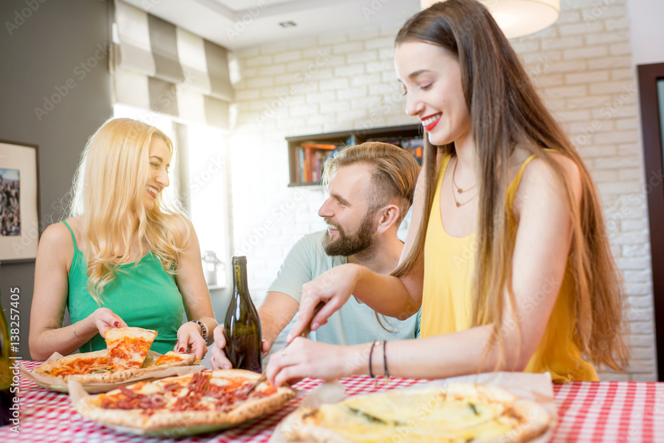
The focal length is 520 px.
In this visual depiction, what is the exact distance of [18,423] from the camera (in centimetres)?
88

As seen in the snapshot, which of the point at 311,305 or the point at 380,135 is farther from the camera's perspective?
the point at 380,135

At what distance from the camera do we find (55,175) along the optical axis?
3.12 m

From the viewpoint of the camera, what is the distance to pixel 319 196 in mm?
4379

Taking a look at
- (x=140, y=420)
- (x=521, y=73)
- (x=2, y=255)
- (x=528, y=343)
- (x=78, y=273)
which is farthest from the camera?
(x=2, y=255)

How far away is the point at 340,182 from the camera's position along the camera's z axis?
2047 millimetres

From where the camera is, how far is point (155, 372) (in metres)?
1.09

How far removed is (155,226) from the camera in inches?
80.0

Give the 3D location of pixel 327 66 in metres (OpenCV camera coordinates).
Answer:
(-0.04, -1.32, 4.40)

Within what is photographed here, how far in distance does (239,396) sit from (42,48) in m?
2.98

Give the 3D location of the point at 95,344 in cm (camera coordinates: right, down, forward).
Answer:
(-82, 43, 180)

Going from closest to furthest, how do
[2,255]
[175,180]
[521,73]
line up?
1. [521,73]
2. [2,255]
3. [175,180]

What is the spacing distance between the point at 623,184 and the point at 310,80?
2542 millimetres

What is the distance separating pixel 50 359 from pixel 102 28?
2.89 m

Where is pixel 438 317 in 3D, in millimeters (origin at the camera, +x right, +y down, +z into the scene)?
(244, 219, 1189)

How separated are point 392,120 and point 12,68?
2610 mm

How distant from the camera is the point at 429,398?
2.62ft

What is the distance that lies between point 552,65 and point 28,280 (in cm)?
365

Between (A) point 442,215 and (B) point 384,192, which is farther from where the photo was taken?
(B) point 384,192

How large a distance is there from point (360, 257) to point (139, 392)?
122 centimetres

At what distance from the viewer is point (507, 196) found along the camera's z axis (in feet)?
3.30

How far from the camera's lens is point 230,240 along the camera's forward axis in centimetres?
480

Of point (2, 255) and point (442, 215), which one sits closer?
point (442, 215)
